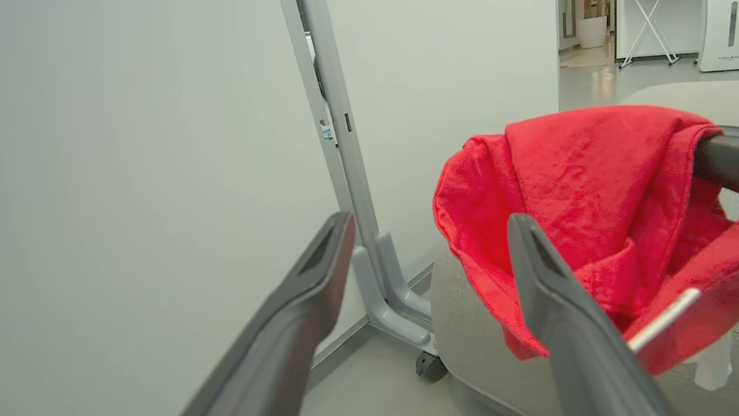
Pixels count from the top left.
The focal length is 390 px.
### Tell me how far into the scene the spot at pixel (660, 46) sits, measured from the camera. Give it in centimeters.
The spot at pixel (660, 46) sits about 281.1 cm away.

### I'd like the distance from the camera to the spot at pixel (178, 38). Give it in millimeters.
It's roughly 514 mm from the lens.

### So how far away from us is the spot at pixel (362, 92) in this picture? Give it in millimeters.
I'd say 717 mm.

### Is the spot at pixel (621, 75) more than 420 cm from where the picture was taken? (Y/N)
N

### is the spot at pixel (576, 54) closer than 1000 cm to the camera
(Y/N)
Y

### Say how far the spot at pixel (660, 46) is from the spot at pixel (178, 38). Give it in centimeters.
roughly 364.4 cm

